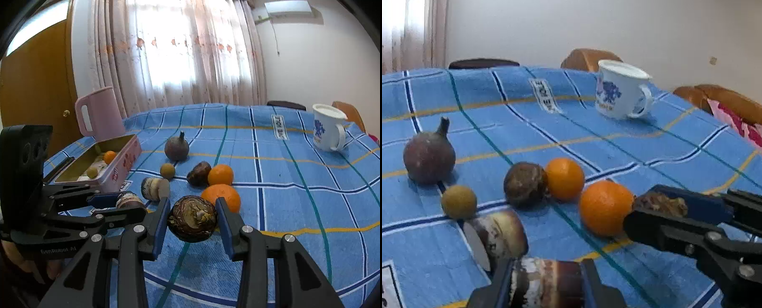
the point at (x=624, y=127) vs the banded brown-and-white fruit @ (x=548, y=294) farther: The point at (x=624, y=127).
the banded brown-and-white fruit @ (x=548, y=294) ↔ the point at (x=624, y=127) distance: 15 in.
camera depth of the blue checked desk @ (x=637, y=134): 17 in.
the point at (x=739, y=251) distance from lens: 3 in.
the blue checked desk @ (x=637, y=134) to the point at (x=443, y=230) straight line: 13 in.
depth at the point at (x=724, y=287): 3 in.
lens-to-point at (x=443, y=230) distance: 6 in.
